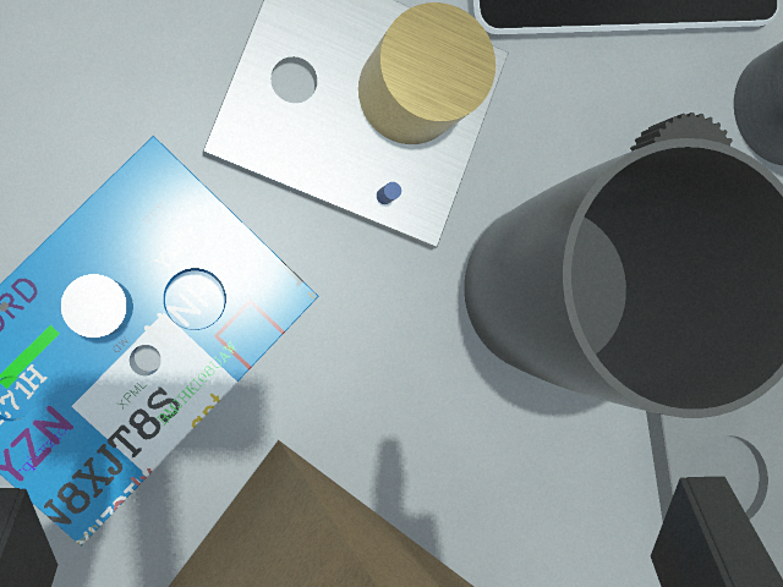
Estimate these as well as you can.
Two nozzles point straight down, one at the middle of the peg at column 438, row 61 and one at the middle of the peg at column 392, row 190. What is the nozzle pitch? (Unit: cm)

4.4

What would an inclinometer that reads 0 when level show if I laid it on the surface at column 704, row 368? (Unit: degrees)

88

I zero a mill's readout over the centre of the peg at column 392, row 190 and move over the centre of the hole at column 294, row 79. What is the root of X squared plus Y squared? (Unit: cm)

5.8

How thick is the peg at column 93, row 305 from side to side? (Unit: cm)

2.0

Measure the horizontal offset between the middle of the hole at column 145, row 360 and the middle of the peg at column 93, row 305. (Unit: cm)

2.4

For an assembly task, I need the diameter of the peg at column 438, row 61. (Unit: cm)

4.3

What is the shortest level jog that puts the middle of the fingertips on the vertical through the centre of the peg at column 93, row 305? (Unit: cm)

6.7

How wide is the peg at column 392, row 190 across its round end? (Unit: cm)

0.7

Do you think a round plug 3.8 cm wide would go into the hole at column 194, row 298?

No.

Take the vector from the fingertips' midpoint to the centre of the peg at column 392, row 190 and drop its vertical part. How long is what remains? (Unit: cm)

9.6

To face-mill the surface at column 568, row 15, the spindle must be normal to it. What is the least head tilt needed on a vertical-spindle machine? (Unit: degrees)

0

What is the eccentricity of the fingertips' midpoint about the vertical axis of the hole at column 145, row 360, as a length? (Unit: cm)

4.6

